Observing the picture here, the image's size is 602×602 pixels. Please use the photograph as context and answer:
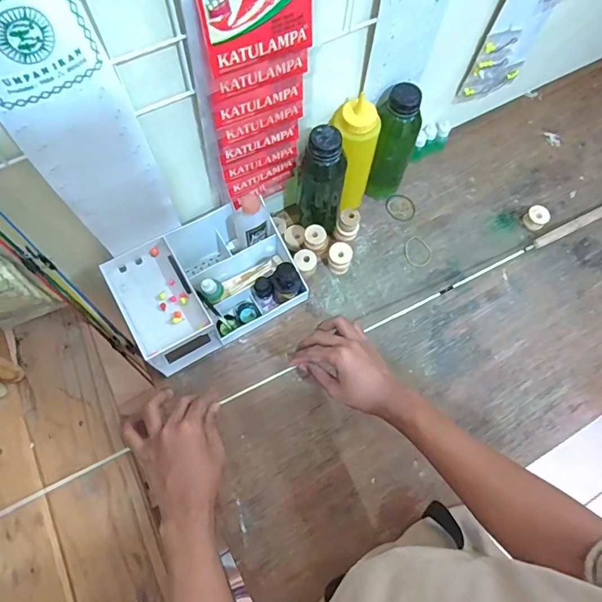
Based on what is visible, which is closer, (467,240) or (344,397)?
(344,397)

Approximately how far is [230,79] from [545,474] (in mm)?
1412

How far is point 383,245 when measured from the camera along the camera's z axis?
0.702 meters

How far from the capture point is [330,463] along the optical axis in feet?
1.930

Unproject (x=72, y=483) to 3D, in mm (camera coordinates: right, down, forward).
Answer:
(-248, 198, 490)

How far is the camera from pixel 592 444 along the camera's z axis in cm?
133.3

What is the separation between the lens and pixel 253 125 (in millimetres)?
478

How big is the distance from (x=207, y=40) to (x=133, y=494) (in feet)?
1.487

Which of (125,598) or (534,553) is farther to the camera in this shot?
(125,598)

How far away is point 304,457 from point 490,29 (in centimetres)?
61.4

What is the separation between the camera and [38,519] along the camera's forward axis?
1.557 feet

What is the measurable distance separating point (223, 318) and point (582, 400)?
20.12 inches

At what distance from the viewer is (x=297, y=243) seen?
67.3 cm

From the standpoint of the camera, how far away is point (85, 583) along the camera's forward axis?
0.457m

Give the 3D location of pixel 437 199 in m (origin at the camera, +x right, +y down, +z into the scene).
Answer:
(0.225, -0.167, 0.738)

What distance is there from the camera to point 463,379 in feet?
2.065

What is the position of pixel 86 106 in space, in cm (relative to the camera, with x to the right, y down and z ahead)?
(-16.5, -15.0, 34.6)

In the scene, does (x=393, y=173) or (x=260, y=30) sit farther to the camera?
(x=393, y=173)

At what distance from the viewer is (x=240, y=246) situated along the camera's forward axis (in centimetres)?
63.4

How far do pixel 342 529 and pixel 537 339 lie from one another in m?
0.381

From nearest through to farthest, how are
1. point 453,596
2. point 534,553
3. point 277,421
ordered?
point 453,596 → point 534,553 → point 277,421

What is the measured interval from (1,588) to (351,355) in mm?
429

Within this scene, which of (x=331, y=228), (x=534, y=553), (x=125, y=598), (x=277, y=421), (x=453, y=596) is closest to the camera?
(x=453, y=596)
